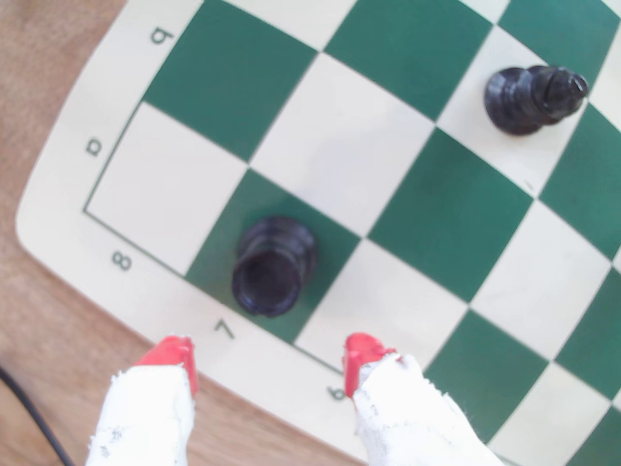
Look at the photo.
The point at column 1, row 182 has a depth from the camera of fourteen centimetres.
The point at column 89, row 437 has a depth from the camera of fifteen centimetres.
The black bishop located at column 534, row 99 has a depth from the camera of eleven centimetres.
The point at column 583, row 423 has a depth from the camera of fifteen centimetres.
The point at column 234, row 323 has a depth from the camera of fifteen centimetres.
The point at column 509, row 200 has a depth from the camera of fourteen centimetres.
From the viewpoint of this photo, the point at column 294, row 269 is eleven centimetres away.
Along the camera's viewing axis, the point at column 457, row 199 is fourteen centimetres out.
